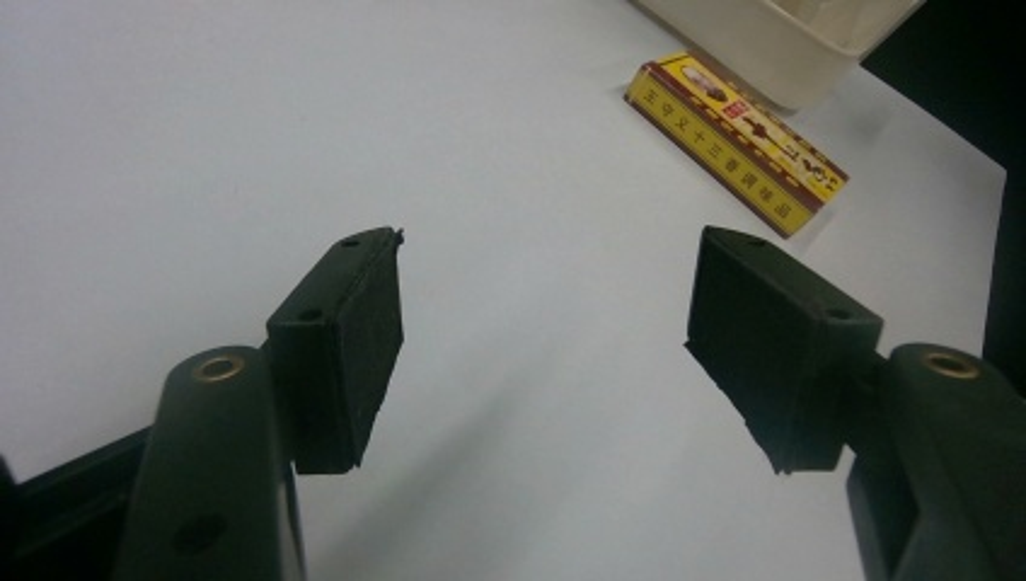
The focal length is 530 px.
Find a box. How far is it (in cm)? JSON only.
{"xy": [756, 156], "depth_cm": 26.8}
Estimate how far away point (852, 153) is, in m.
0.38
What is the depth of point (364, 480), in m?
0.13
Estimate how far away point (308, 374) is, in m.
0.07
